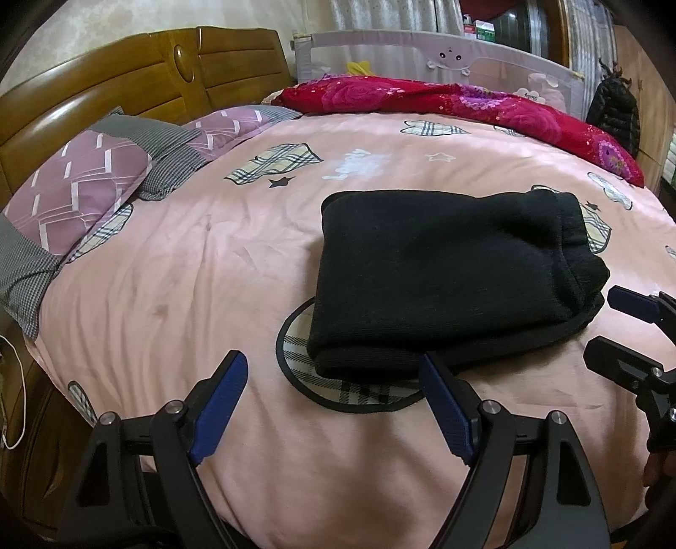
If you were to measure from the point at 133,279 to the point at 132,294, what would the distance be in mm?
27

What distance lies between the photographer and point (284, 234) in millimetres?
278

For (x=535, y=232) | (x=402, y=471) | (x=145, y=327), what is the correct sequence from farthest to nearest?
(x=145, y=327) → (x=535, y=232) → (x=402, y=471)

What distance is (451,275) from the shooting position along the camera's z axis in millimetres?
146

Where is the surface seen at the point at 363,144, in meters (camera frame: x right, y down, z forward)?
(0.067, -0.284, 0.477)

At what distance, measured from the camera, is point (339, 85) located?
754 mm

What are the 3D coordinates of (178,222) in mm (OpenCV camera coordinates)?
(-224, -90, 332)

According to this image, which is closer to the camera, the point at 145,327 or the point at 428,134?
the point at 145,327

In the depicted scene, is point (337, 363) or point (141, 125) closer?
point (337, 363)

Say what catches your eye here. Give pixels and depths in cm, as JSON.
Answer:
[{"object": "pants", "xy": [444, 279], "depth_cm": 14.5}]

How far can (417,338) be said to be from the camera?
123 mm

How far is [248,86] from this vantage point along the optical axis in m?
1.062

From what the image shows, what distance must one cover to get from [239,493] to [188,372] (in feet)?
0.317

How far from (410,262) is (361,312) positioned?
0.050 metres

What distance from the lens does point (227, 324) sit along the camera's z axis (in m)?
0.195

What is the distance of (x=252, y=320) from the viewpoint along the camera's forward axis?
0.196 meters

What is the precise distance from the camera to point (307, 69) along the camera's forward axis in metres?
1.381

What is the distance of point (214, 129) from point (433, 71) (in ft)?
6.800
